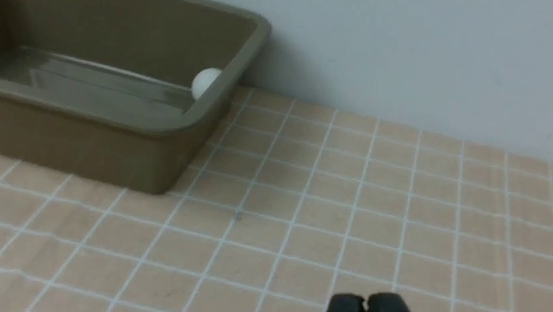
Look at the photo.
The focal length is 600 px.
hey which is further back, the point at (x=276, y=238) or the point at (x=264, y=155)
The point at (x=264, y=155) is farther.
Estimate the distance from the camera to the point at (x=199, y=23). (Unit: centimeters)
That's 63.3 cm.
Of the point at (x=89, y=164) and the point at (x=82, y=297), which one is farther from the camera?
The point at (x=89, y=164) is the more distant one.
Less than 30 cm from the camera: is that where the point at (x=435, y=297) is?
No
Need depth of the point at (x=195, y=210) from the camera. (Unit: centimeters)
52.1 cm, roughly.
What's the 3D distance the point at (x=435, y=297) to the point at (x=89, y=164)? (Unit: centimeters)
Roughly 30.3 cm in a straight line.
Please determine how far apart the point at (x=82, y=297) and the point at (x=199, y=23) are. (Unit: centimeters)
Around 30.9 cm.
